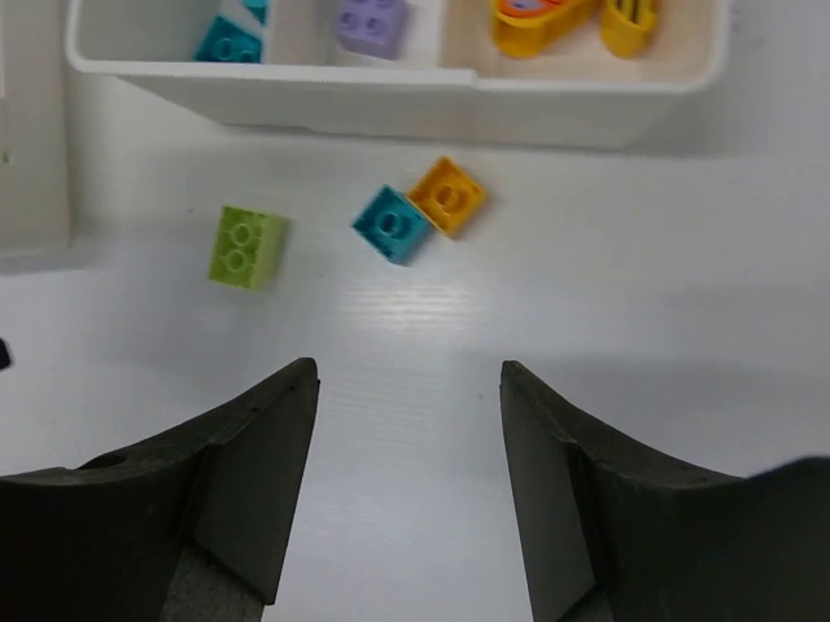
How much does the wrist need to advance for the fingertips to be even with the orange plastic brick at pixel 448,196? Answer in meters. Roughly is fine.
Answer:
0.15 meters
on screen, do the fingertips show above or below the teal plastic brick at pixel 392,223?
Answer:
Below
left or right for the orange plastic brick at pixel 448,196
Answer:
Right
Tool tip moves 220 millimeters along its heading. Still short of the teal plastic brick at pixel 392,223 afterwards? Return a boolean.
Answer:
False
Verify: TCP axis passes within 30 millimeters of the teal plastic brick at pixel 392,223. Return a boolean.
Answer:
False
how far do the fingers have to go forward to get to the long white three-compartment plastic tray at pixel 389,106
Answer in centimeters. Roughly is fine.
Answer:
15 centimeters
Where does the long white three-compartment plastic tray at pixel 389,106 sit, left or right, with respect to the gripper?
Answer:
Left
